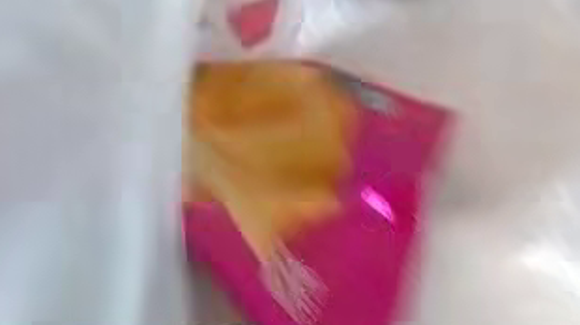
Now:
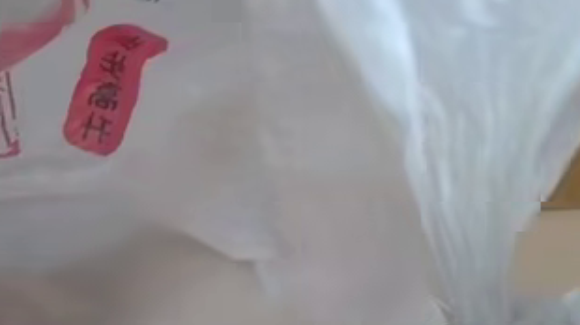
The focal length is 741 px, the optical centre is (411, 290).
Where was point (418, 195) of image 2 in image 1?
moved
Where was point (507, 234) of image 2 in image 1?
moved
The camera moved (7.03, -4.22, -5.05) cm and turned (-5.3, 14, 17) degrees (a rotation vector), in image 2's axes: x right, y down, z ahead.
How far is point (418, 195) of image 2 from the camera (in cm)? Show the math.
In image 1: it moved, so can't triangulate
Depth by eye ~ 7.6 cm
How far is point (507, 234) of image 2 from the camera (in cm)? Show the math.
In image 1: it moved, so can't triangulate
Depth by eye ~ 7.6 cm
